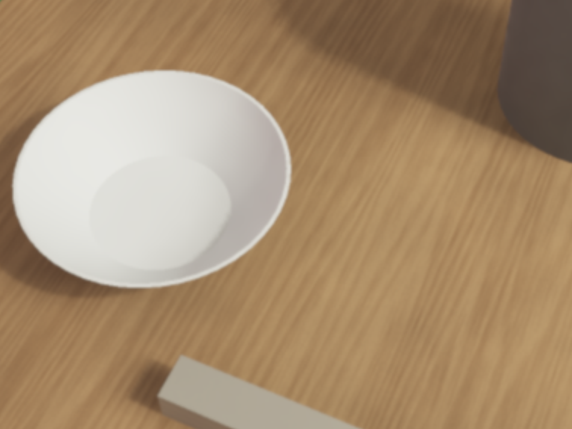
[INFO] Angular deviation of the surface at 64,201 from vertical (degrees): 44°
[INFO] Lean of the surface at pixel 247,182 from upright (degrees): 44°
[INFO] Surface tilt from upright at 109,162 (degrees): 45°
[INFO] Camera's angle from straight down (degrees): 36°
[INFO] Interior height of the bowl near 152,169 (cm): 2 cm
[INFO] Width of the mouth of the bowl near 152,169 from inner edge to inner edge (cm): 8 cm
